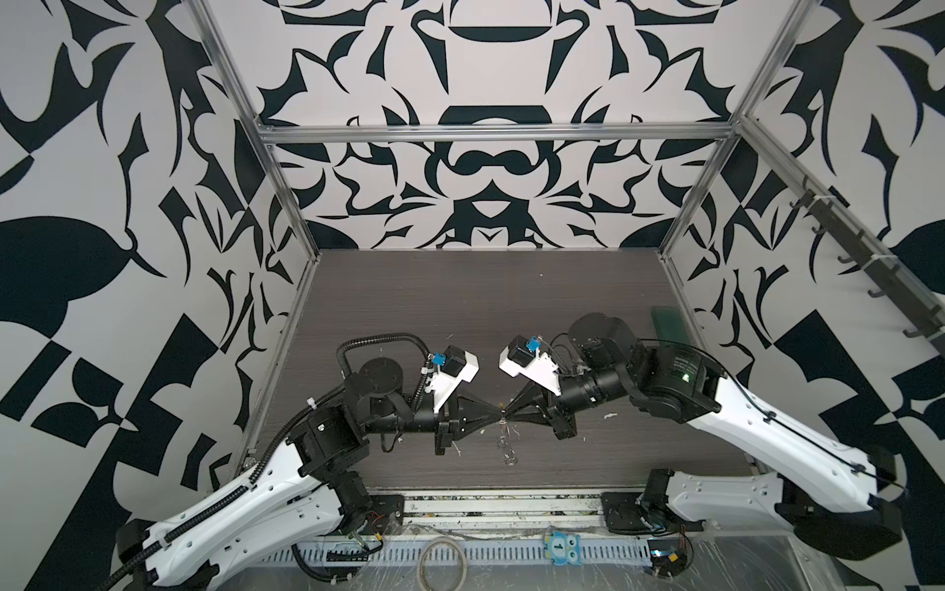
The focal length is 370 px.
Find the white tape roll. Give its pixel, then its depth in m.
(441, 539), 0.724 m
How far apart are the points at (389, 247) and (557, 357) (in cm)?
87.1
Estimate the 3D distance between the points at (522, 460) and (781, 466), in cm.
50.1
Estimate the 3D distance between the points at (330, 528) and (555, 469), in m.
0.46
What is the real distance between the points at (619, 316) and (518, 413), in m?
0.22
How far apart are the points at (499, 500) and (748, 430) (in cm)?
53.0
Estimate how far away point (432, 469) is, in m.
0.82
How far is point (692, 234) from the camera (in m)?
1.15
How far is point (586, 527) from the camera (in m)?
0.74
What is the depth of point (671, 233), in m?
1.21
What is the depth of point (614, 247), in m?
1.28
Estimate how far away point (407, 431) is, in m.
0.53
